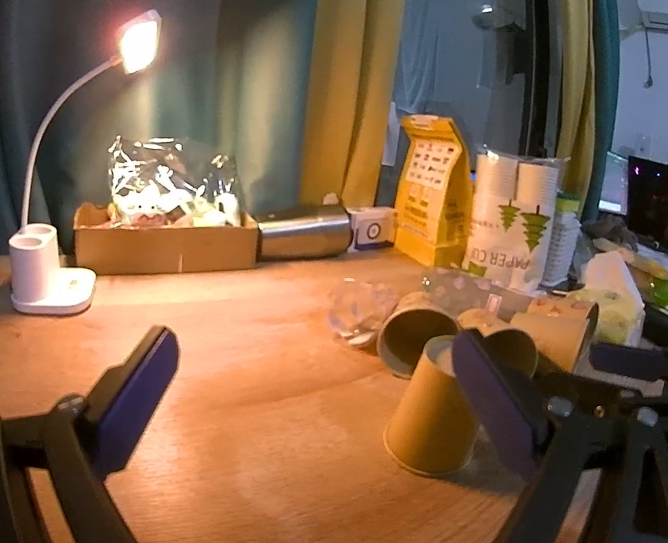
The camera's distance to the spot at (612, 209) comes out to 1.347 m.
The spot at (574, 168) is at a depth of 1.092 m.
The camera's distance to the spot at (241, 464) comes out to 0.197 m.
